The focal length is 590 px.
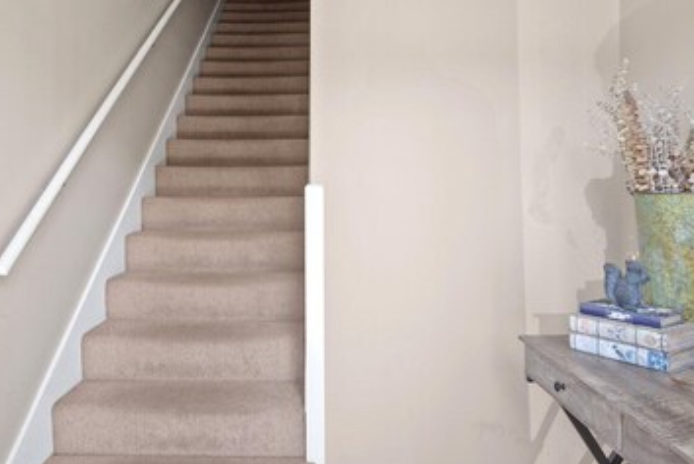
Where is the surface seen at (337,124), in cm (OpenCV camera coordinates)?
(-4, -40, 218)

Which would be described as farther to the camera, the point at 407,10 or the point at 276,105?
the point at 276,105

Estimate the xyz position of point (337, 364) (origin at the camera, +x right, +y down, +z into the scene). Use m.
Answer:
(-0.04, 0.48, 2.22)

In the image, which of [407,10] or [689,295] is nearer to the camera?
[689,295]

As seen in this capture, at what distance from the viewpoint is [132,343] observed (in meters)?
2.31

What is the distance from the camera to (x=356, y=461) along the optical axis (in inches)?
87.8

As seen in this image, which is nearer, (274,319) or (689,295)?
(689,295)

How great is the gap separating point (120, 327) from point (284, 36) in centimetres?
293

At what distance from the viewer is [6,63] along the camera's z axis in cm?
174

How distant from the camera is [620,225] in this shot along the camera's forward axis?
2.22m

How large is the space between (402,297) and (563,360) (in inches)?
29.3

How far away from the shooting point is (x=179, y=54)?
3.67 m

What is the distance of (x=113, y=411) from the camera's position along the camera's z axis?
2.09 meters

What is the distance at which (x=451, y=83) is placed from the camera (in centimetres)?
218

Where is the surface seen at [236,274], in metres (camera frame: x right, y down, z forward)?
(-0.51, 0.19, 2.70)

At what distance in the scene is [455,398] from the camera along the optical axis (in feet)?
7.36

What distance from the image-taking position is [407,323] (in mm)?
2222

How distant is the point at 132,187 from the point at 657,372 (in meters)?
2.32

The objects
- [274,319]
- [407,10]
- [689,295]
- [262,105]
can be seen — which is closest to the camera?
[689,295]

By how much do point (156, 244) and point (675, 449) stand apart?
7.35ft

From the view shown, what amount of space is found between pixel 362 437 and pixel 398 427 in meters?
0.13

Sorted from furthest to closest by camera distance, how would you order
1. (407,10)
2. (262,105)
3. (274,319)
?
(262,105), (274,319), (407,10)

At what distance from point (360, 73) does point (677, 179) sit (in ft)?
3.56
